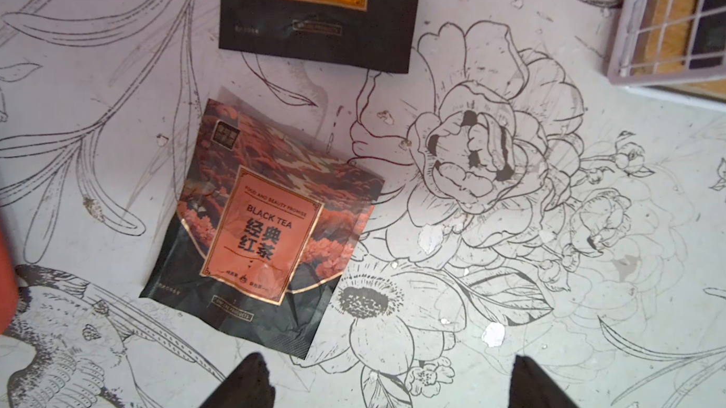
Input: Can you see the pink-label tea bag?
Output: Yes
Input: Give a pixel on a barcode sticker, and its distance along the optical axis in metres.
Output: I can't tell, because I don't see any barcode sticker.
